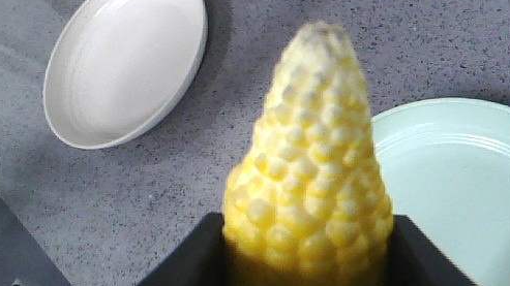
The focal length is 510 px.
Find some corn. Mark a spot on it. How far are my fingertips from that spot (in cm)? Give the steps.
Where the fingertips would meet: pixel (309, 250), depth ≈ 12.0 cm
Corn: pixel (307, 210), depth ≈ 9.8 cm
Forward = object depth - fingertip depth = 9.8 - 12.0 = -2.2 cm
Right of the fingertips ≈ 0.0 cm
Down from the fingertips ≈ -1.3 cm
Total distance = √(forward² + right² + down²) = √((-2.2)² + 0.0² + (-1.3)²) = 2.6 cm
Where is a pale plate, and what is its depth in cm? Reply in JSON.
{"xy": [128, 52], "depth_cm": 52.4}
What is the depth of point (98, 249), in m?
0.450
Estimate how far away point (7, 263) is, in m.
0.501
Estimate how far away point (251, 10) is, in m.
0.474
